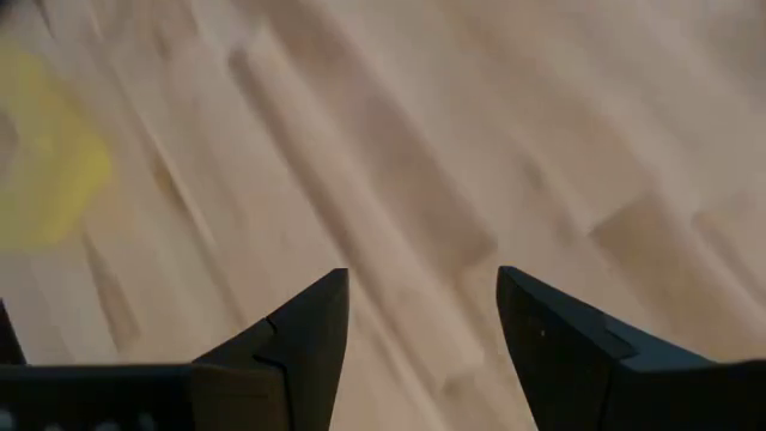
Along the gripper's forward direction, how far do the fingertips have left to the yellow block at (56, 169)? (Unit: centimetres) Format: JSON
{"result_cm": 18.8}

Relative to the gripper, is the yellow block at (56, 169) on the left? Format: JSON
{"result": true}

